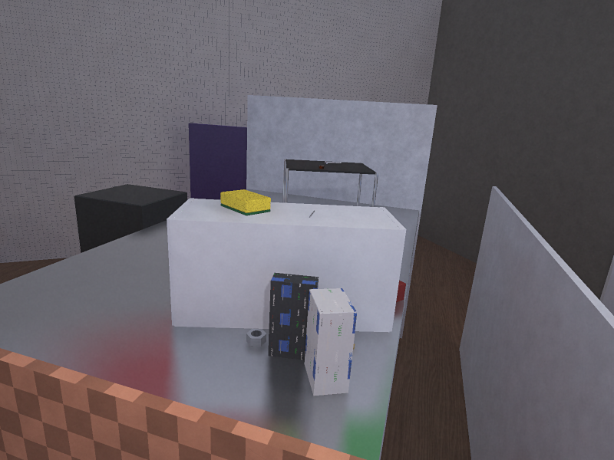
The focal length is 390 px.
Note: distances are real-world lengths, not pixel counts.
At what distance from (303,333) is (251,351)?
0.127 meters

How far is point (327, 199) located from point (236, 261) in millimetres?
1480

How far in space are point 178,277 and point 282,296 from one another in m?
0.257

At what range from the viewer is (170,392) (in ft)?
2.294

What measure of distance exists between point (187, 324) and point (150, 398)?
418 mm

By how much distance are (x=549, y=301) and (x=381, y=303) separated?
0.443m

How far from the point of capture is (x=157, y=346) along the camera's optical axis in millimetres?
825

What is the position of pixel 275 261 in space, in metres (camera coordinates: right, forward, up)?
(-0.071, 0.867, -0.069)

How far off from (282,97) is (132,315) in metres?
1.644

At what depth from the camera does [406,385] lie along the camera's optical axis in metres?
1.995

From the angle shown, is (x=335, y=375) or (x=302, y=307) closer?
(x=335, y=375)

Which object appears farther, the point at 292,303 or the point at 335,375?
the point at 292,303

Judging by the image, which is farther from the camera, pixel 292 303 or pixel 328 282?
pixel 328 282

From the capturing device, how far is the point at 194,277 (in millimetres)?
870

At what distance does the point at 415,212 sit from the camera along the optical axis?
2.114 meters

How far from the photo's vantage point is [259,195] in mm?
950

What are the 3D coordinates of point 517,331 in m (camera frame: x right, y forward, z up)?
(0.658, 1.212, -0.318)

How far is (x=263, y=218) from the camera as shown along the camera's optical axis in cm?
87.8

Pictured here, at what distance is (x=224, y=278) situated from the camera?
0.874m

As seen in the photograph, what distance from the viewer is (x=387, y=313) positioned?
0.921 meters

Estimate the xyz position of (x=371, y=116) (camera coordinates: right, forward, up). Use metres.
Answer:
(0.349, 2.116, 0.621)
